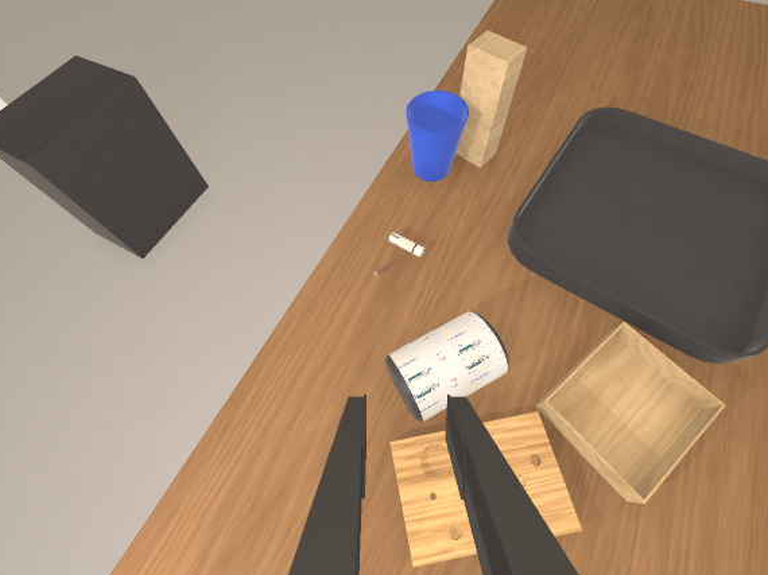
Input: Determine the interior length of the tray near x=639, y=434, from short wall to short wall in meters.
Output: 0.128 metres
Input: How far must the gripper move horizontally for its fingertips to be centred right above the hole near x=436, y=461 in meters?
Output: 0.034 metres
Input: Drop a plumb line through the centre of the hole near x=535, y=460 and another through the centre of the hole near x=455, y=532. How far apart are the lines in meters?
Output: 0.102 metres
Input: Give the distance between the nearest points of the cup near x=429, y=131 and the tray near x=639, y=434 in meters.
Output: 0.290 metres
